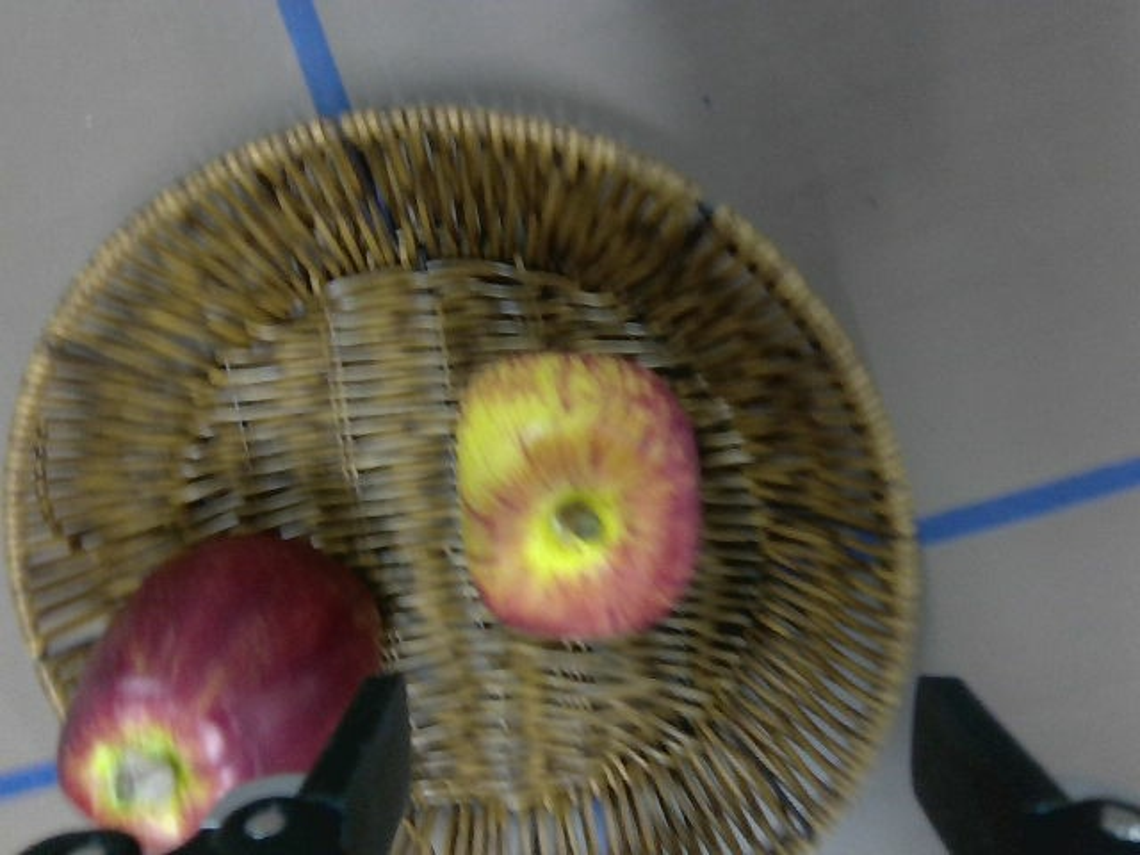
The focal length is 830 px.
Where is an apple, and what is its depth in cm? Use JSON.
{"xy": [576, 444], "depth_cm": 18.1}
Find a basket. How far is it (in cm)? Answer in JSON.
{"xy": [255, 364], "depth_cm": 24.4}
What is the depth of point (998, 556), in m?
0.256
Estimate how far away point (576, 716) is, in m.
0.269
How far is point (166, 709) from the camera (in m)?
0.187
